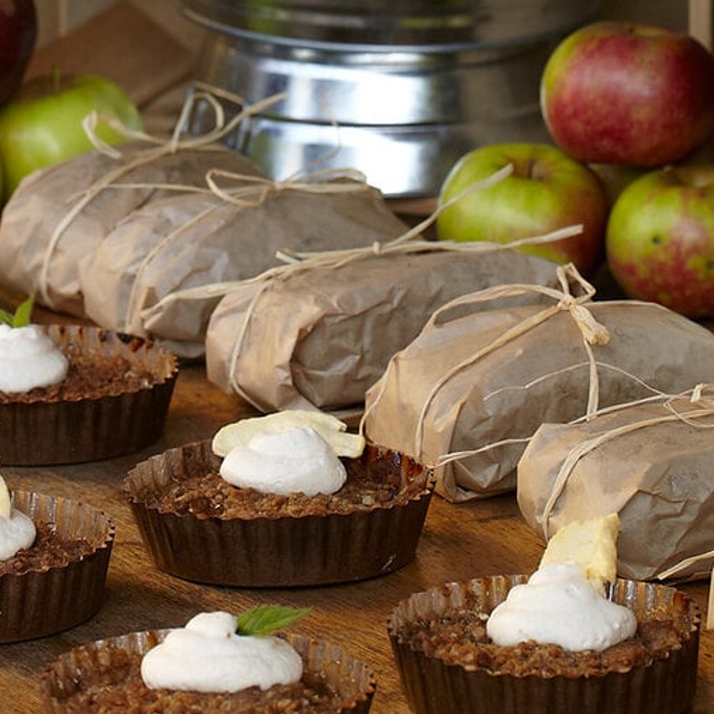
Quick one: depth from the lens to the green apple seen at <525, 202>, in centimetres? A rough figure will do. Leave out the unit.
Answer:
125
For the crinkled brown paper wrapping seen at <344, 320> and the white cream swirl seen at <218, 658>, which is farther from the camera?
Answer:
crinkled brown paper wrapping
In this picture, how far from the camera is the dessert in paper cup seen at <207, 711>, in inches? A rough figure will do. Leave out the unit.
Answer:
32
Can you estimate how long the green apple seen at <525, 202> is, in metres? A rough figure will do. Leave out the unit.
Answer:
0.07
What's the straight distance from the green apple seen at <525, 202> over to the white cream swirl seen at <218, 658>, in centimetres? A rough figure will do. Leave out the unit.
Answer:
47
